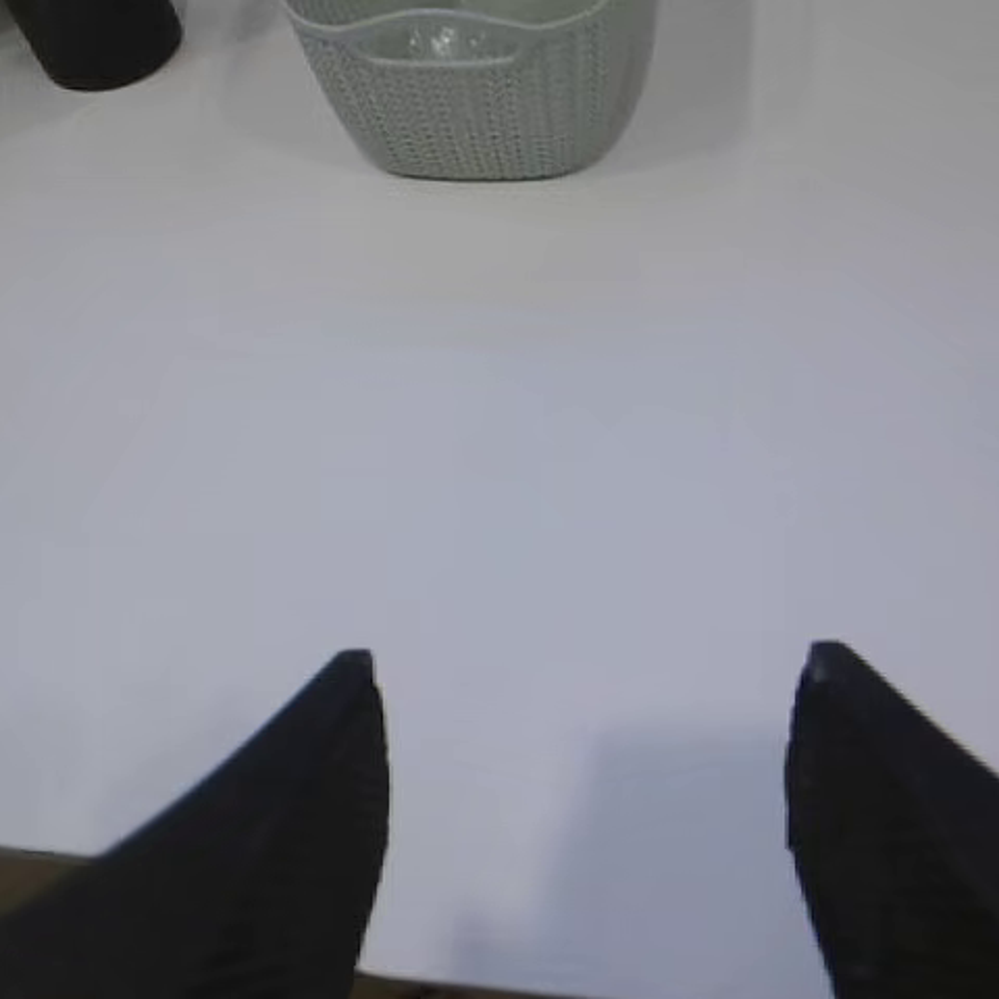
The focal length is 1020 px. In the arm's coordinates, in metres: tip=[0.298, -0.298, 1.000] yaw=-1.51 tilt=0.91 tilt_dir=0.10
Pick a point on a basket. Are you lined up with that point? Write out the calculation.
Basket: at (473, 94)
Going straight down, the gripper lands at: (614, 874)
Gap right in the picture ≈ -0.052 m
Gap up in the picture ≈ 0.315 m
Picture right, in the arm's axes = (cos(yaw), sin(yaw)) = (cos(-1.51), sin(-1.51)) = (0.061, -0.998)
Picture up, in the arm's axes = (-sin(yaw), cos(yaw)) = (0.998, 0.061)
Move = gap right × picture right + gap up × picture up = -0.052 × (0.061, -0.998) + 0.315 × (0.998, 0.061) = (0.311, 0.071) m
Target = tip + move = (0.298, -0.298) + (0.311, 0.071) = (0.609, -0.227) m
Length of the move = √(0.311² + 0.071²) = 0.319 m
Lined up (within 0.02 m)? 0.319 ≥ 0.02, so no
